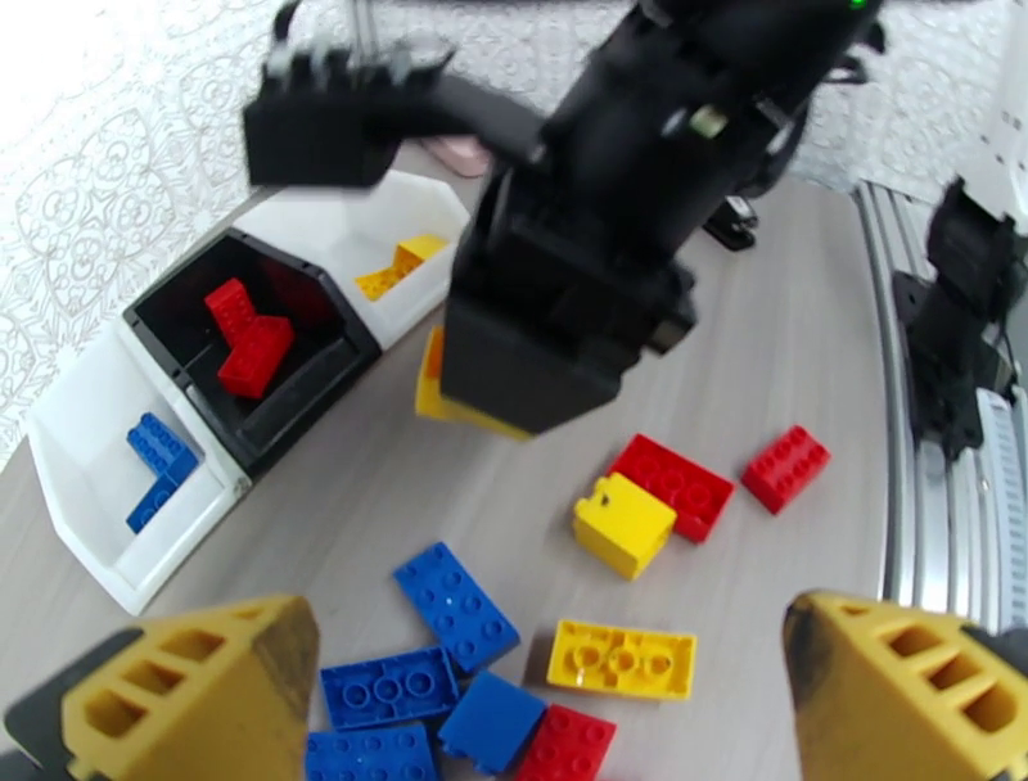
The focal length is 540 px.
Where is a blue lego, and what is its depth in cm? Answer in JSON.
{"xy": [469, 624], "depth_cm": 22.6}
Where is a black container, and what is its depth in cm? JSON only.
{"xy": [333, 351], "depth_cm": 31.6}
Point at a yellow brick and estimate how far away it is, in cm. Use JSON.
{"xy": [622, 524], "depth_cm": 24.7}
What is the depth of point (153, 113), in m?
0.411
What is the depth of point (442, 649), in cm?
21.5
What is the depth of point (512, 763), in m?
0.192
